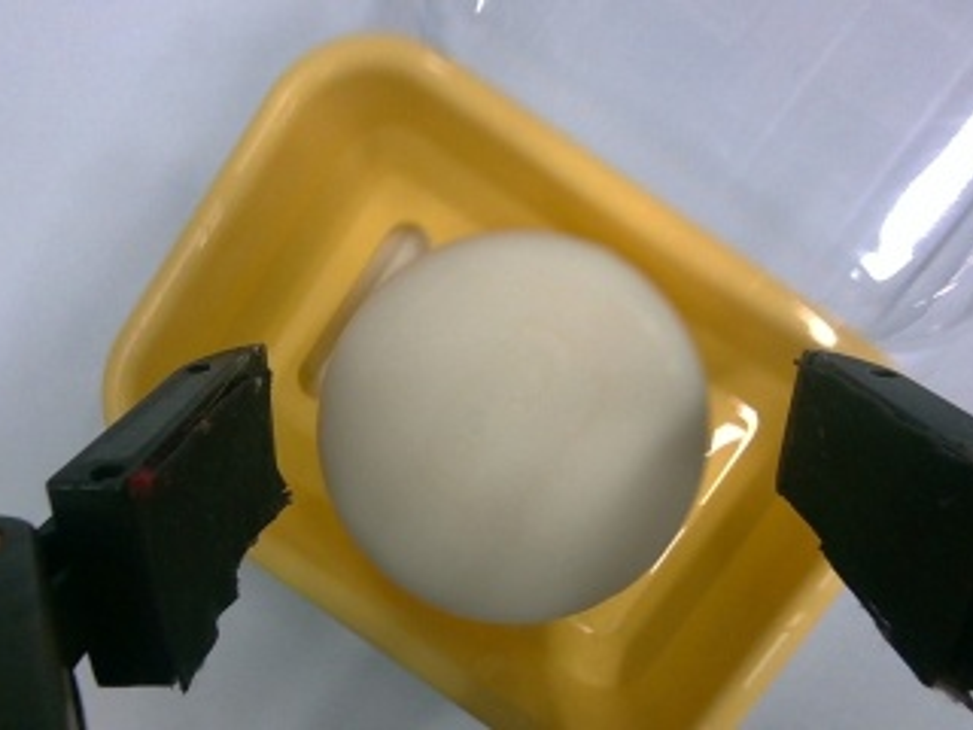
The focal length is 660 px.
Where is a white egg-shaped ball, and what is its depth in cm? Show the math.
Location: (515, 427)
Edges: (509, 232), (509, 622)
Size in pixels = 622 - 232 = 390 px
True size: about 6.1 cm
Depth = focal length * true size / size in pixels = 660 * 6.1 / 390 = 10.3 cm
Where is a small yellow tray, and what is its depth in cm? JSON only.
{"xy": [202, 275], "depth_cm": 11.8}
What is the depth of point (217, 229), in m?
0.116
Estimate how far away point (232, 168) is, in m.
0.115
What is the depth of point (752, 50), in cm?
13.8
